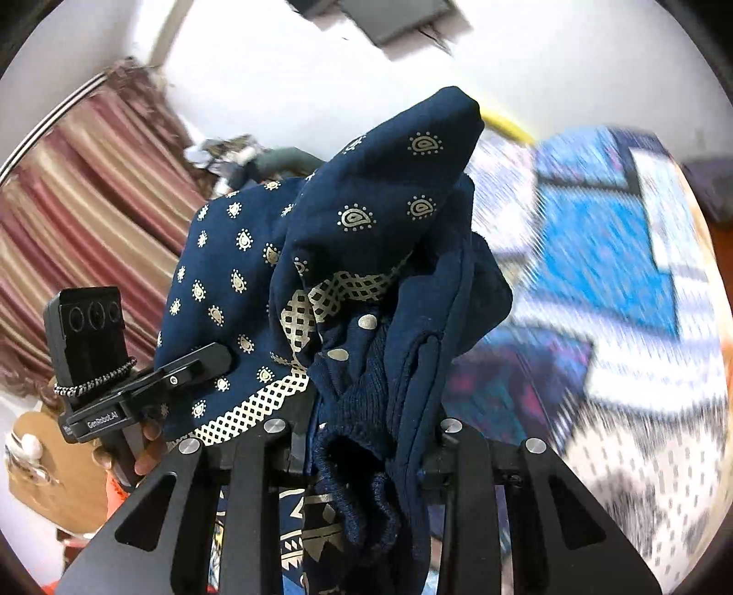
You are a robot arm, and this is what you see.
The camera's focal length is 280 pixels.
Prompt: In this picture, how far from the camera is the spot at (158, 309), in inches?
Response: About 53.2 inches

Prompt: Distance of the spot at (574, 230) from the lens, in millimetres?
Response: About 334 millimetres

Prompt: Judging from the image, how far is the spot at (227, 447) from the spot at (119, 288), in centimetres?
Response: About 174.1 centimetres

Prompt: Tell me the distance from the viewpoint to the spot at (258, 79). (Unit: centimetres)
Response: About 113.9 centimetres

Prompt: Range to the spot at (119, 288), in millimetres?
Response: About 1193 millimetres

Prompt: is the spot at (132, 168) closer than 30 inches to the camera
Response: No

